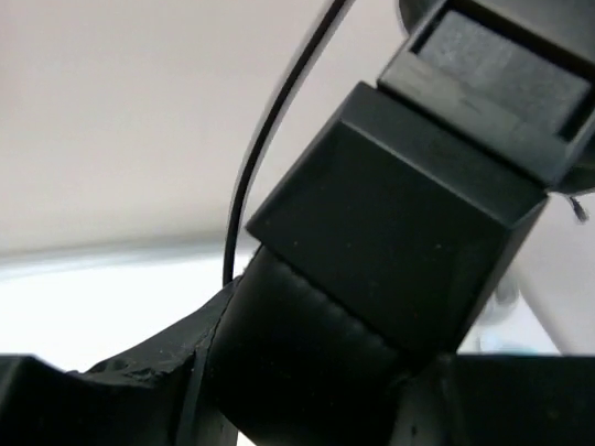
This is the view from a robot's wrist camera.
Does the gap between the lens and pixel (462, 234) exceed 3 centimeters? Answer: yep
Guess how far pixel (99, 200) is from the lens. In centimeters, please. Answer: roughly 67.4 centimeters
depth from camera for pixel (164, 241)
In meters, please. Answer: roughly 0.766 meters
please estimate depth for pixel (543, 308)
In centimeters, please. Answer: roughly 86.2 centimeters
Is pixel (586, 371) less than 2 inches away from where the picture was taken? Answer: yep
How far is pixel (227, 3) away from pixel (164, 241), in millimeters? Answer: roughly 420 millimeters
